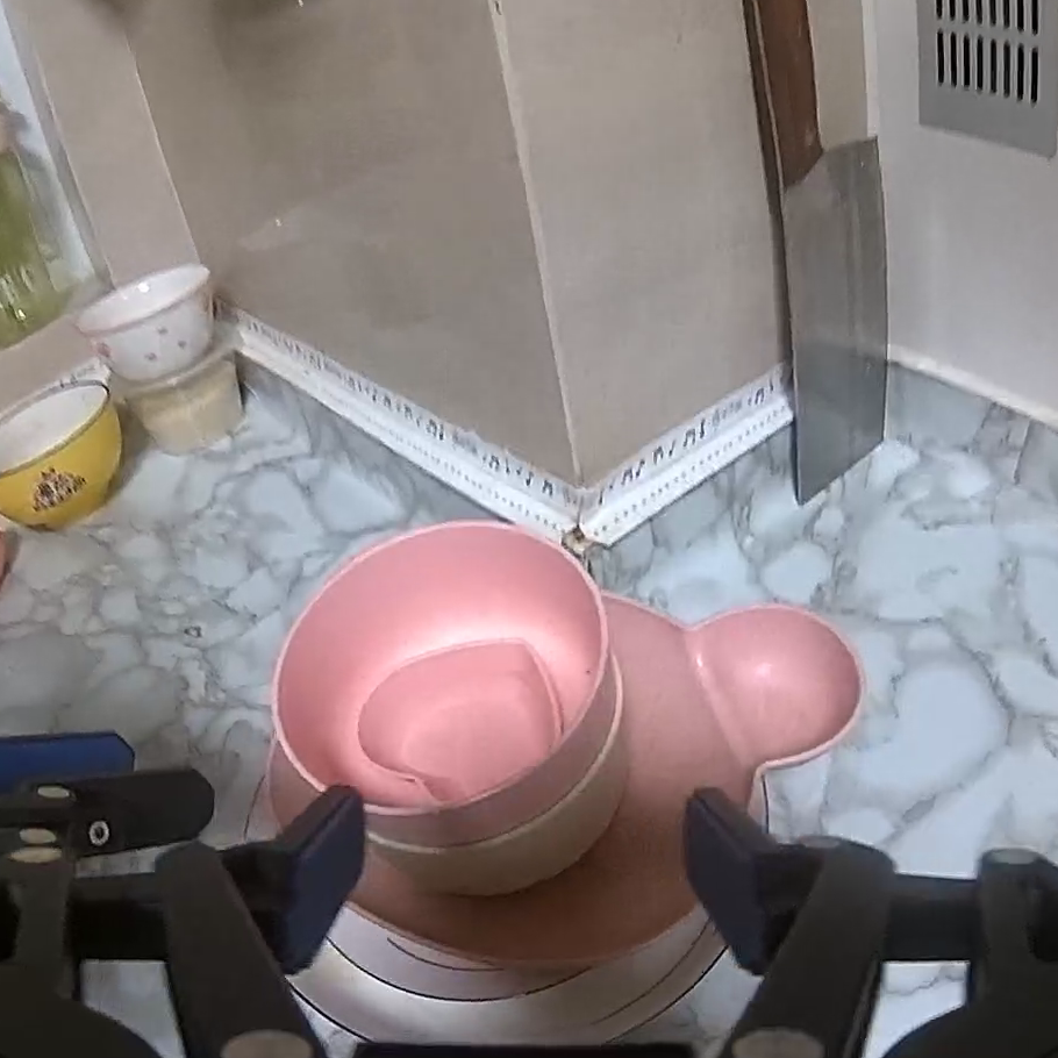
From the image, the width of the pink bowl at (477, 621) is estimated at 111 millimeters.
From the cleaver at (826, 195) to the pink bowl at (477, 621) it is 273 millimeters.
The depth of the pink bowl at (477, 621) is 315 millimeters.
